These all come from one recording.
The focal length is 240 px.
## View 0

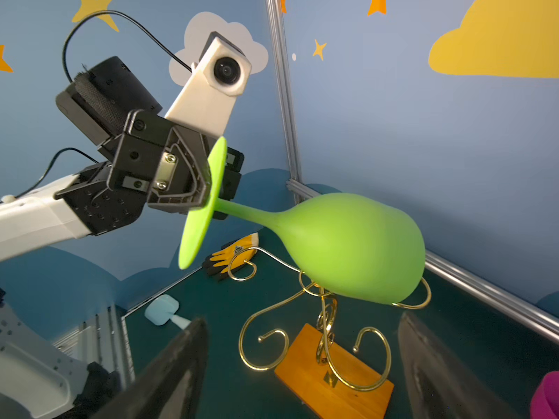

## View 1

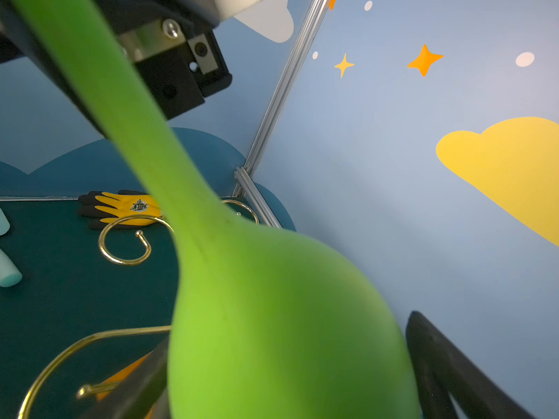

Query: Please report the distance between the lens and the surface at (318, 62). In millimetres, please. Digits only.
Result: 652
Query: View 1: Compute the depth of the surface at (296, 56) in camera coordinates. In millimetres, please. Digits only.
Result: 688
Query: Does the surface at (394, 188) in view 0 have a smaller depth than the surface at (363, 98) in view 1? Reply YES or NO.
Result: NO
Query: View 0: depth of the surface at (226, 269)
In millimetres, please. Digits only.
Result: 788
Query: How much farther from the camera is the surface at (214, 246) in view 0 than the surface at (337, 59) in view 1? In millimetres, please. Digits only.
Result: 294
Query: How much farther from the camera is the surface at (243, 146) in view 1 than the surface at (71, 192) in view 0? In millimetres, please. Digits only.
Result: 582
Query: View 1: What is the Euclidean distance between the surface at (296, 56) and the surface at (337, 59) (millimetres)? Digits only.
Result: 145
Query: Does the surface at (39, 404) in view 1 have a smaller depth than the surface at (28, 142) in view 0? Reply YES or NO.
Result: YES
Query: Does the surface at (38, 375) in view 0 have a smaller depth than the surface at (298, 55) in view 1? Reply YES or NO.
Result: YES
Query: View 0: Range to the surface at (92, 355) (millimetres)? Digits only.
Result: 671
